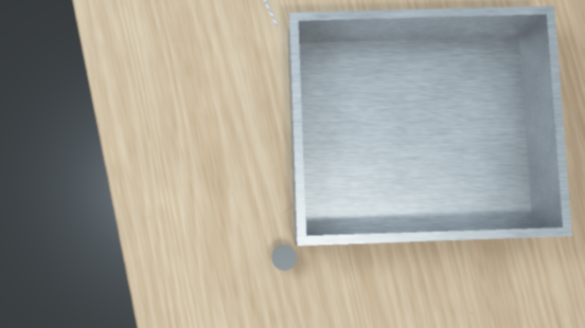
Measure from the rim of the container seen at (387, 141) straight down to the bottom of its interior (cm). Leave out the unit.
7.8
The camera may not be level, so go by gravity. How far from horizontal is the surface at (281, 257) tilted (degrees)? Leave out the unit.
0
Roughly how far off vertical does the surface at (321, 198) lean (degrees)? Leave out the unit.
90
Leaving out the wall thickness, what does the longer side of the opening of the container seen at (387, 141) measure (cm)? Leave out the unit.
24.3
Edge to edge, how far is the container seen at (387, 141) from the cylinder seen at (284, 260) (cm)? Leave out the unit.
0.4
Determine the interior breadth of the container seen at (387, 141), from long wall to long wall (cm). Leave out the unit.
20.8
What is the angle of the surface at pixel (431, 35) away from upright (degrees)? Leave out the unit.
2
